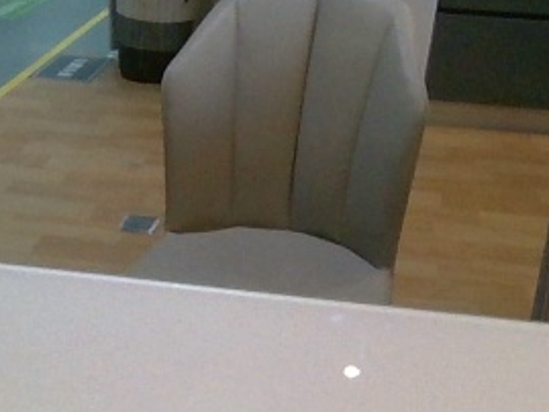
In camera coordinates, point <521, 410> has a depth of 67.7 cm.
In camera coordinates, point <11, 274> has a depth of 84.2 cm.
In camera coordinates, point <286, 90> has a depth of 144.3 cm.
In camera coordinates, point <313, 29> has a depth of 139.6 cm.
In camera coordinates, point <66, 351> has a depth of 71.8 cm.
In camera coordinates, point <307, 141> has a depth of 146.3 cm.
